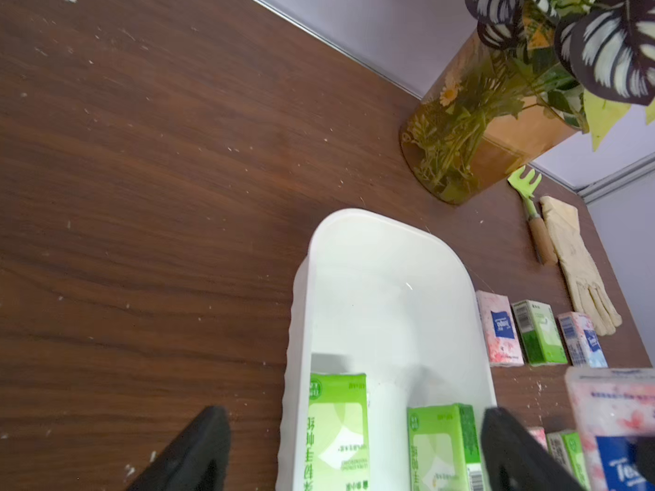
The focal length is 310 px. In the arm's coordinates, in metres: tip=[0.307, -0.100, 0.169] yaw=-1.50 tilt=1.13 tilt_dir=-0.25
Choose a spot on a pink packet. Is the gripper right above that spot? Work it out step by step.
Pink packet: at (627, 402)
Where the gripper would land: (234, 433)
Gap right in the image ~ 0.151 m
Gap up in the image ~ 0.009 m
Image right, in the arm's axes = (cos(yaw), sin(yaw)) = (cos(-1.50), sin(-1.50)) = (0.071, -0.997)
Image up, in the arm's axes = (-sin(yaw), cos(yaw)) = (0.997, 0.071)
Move = gap right * image right + gap up * image up = 0.151 * (0.071, -0.997) + 0.009 * (0.997, 0.071) = (0.020, -0.150) m
New position = tip + move = (0.307, -0.100) + (0.020, -0.150) = (0.327, -0.250) m
Distance to move = sqrt(0.020**2 + (-0.150)**2) = 0.151 m
Lined up (within 0.02 m)? 0.151 >= 0.02, so no
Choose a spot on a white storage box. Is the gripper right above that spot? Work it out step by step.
White storage box: at (385, 319)
Where the gripper would land: (234, 433)
Gap right in the image ~ 0.122 m
Gap up in the image ~ 0.090 m
Image right, in the arm's axes = (cos(yaw), sin(yaw)) = (cos(-1.50), sin(-1.50)) = (0.071, -0.997)
Image up, in the arm's axes = (-sin(yaw), cos(yaw)) = (0.997, 0.071)
Move = gap right * image right + gap up * image up = 0.122 * (0.071, -0.997) + 0.090 * (0.997, 0.071) = (0.098, -0.115) m
New position = tip + move = (0.307, -0.100) + (0.098, -0.115) = (0.405, -0.215) m
Distance to move = sqrt(0.098**2 + (-0.115)**2) = 0.151 m
Lined up (within 0.02 m)? 0.151 >= 0.02, so no
